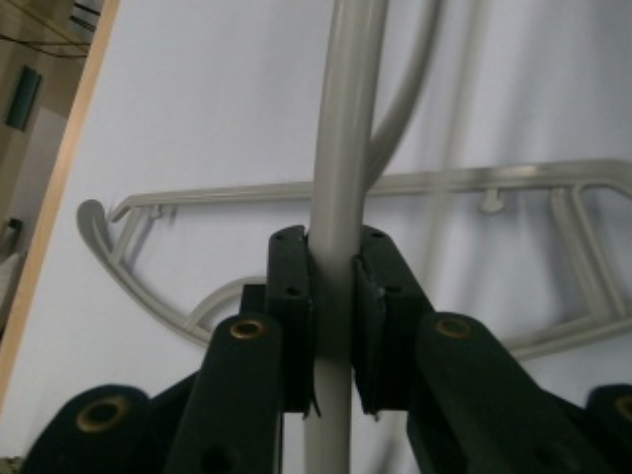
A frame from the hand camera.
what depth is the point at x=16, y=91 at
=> 132.4 centimetres.
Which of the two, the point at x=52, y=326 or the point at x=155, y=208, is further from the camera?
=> The point at x=52, y=326.
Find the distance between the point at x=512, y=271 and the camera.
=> 18.2 centimetres.
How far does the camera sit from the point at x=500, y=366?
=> 6.5 centimetres.
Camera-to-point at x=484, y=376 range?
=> 6.3 centimetres.
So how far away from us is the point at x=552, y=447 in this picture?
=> 5.2 centimetres.
